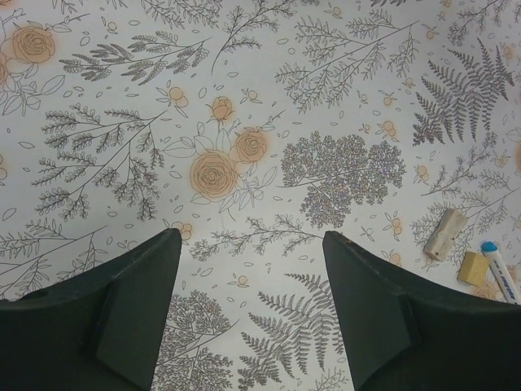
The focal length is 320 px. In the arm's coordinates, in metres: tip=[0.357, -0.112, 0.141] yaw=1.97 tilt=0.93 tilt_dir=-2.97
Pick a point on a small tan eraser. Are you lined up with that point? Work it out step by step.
Small tan eraser: pixel (475, 266)
Going straight down, the gripper lands at: (209, 223)
Gap right in the image ≈ 0.275 m
Gap up in the image ≈ -0.048 m
Image right, in the arm's axes = (cos(yaw), sin(yaw)) = (cos(1.97), sin(1.97)) = (-0.389, 0.921)
Image up, in the arm's axes = (-sin(yaw), cos(yaw)) = (-0.921, -0.389)
Move = gap right × image right + gap up × image up = 0.275 × (-0.389, 0.921) + (-0.048) × (-0.921, -0.389) = (-0.063, 0.272) m
Target = tip + move = (0.357, -0.112) + (-0.063, 0.272) = (0.294, 0.160) m
Distance to move = √((-0.063)² + 0.272²) = 0.279 m
Lined up (within 0.02 m)? 0.279 ≥ 0.02, so no
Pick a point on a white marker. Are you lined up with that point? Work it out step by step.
White marker: pixel (489, 248)
Going straight down, the gripper lands at: (209, 223)
Gap right in the image ≈ 0.300 m
Gap up in the image ≈ -0.030 m
Image right, in the arm's axes = (cos(yaw), sin(yaw)) = (cos(1.97), sin(1.97)) = (-0.389, 0.921)
Image up, in the arm's axes = (-sin(yaw), cos(yaw)) = (-0.921, -0.389)
Move = gap right × image right + gap up × image up = 0.300 × (-0.389, 0.921) + (-0.030) × (-0.921, -0.389) = (-0.089, 0.288) m
Target = tip + move = (0.357, -0.112) + (-0.089, 0.288) = (0.268, 0.176) m
Distance to move = √((-0.089)² + 0.288²) = 0.301 m
Lined up (within 0.02 m)? 0.301 ≥ 0.02, so no
